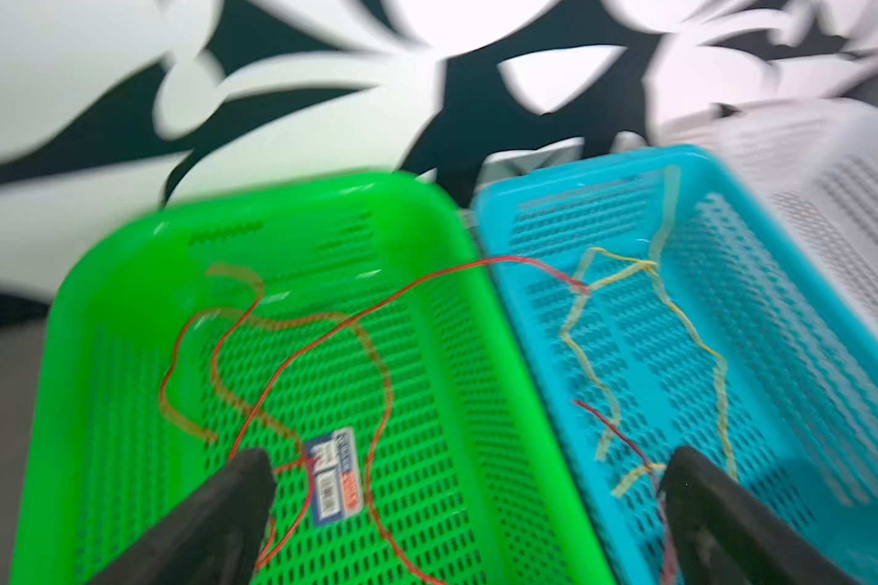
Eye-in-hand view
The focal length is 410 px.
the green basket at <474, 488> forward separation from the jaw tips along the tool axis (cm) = 13.1
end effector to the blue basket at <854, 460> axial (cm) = 14.9
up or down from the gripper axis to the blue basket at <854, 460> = down
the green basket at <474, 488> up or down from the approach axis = down
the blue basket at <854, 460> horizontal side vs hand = right
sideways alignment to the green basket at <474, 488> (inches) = right by 0.4
